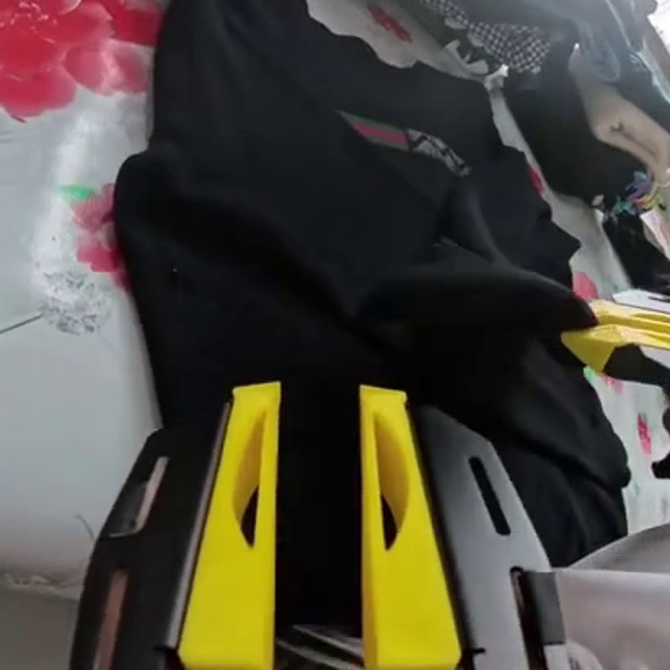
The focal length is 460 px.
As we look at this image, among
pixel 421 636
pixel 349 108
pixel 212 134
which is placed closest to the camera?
pixel 421 636

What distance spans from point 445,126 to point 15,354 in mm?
517

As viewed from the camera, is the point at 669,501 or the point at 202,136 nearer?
the point at 202,136

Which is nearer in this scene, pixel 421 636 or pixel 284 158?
pixel 421 636

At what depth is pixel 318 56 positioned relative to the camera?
42.8 centimetres

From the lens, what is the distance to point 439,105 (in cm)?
53.7

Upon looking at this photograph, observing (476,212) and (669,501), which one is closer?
(476,212)

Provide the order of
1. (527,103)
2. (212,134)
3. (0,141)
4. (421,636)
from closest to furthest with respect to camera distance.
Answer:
(421,636)
(0,141)
(212,134)
(527,103)

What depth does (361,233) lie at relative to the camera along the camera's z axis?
0.346m

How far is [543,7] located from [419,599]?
789 mm

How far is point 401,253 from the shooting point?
1.217 ft

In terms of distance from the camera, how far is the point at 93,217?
0.764 feet

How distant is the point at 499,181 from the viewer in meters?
0.550

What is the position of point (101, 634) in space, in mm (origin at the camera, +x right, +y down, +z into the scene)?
(-37, 46, 57)

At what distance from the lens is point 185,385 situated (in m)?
0.218

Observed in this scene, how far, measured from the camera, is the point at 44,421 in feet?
0.581

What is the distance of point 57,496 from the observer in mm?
172

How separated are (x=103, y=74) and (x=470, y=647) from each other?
14.28 inches

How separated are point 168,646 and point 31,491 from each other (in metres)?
0.155

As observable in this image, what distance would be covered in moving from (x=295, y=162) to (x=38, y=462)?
26.1 cm

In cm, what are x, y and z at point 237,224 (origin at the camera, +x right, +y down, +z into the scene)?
(-5.8, -6.7, 26.9)

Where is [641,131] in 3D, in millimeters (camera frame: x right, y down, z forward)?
(601, -420, 750)

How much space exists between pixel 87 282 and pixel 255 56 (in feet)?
0.847
